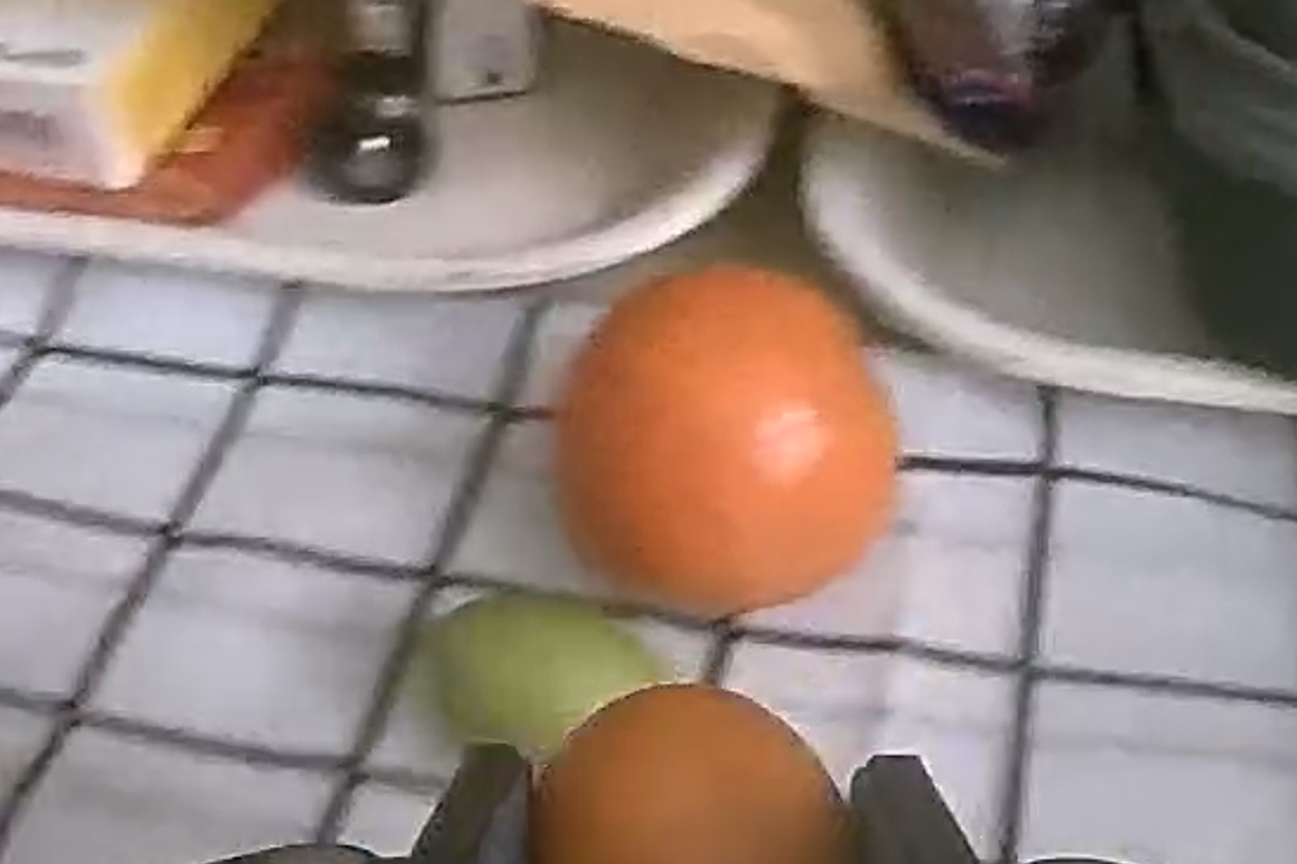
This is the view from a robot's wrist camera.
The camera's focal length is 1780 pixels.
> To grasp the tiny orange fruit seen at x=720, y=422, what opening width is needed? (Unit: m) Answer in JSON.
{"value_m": 0.048}
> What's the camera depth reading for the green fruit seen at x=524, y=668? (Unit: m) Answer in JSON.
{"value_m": 0.234}
